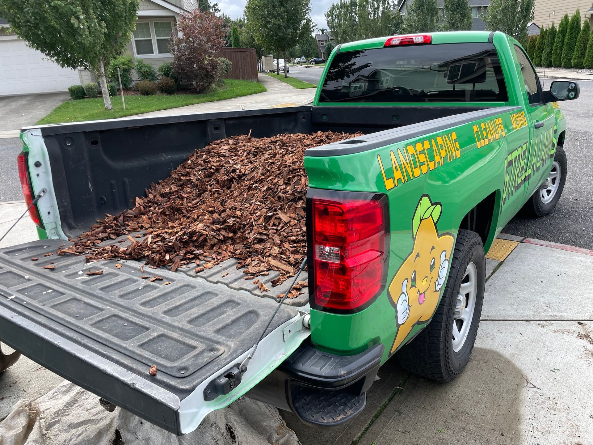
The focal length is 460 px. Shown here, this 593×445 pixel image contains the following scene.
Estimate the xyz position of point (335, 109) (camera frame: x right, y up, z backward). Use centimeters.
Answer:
(41, 118, -475)

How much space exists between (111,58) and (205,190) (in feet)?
50.4

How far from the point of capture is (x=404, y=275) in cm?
203

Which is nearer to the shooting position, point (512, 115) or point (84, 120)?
point (512, 115)

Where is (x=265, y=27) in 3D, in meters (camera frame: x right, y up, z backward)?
(-2.08, 13.00, -30.52)

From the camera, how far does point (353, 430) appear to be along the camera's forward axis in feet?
8.60

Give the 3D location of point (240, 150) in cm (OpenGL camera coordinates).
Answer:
(-49, 62, -393)

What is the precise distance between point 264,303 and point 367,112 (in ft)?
9.46

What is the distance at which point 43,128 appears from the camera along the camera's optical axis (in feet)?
8.98

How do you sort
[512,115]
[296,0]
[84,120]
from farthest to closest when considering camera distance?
[296,0] > [84,120] > [512,115]

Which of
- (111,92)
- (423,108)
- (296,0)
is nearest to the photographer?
(423,108)

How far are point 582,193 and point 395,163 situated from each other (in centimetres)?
622

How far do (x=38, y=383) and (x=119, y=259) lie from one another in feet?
3.89

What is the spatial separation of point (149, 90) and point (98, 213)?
61.3 feet

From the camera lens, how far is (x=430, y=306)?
2354 millimetres

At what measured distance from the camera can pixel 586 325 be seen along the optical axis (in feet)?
11.6

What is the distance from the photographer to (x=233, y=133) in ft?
14.3

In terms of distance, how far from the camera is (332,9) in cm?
4797

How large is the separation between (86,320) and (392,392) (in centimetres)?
190

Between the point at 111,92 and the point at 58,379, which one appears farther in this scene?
the point at 111,92

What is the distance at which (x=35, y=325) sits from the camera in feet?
6.48

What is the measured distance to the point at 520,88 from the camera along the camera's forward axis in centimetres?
380

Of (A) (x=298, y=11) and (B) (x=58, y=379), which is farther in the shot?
(A) (x=298, y=11)
